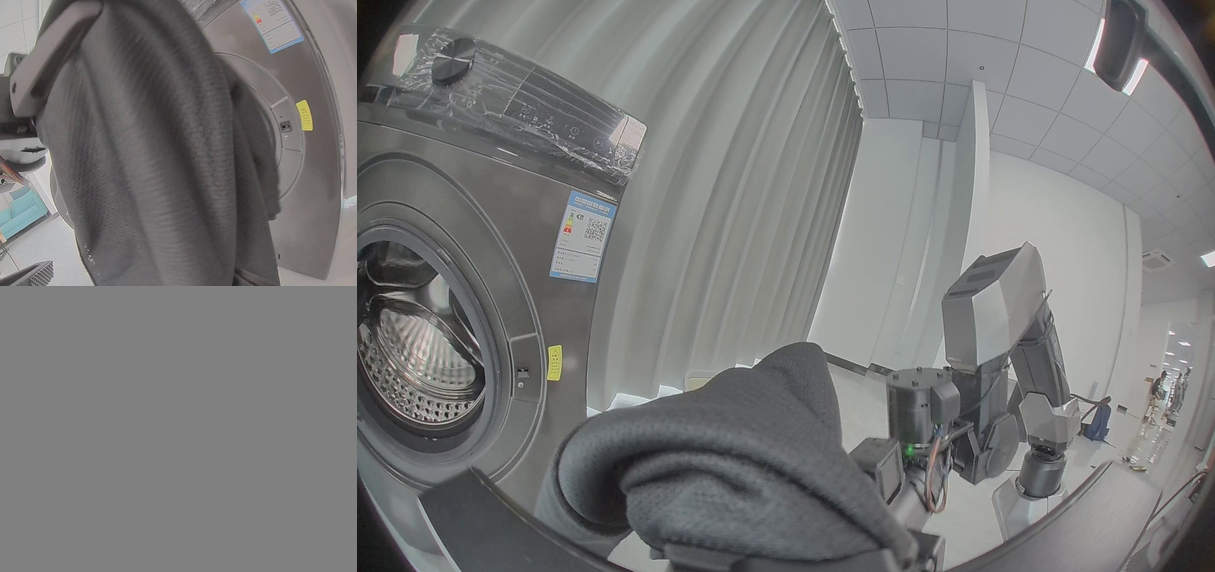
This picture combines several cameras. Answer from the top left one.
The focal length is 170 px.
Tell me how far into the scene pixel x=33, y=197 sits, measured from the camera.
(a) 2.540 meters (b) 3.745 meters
a
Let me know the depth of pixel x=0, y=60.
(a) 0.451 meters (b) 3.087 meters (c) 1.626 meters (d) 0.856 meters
c
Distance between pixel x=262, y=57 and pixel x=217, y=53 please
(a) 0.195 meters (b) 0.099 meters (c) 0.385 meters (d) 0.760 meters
b
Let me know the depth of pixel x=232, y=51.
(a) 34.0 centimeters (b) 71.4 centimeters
a
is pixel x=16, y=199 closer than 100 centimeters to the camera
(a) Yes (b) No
b
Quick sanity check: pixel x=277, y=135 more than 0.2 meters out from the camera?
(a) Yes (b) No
a
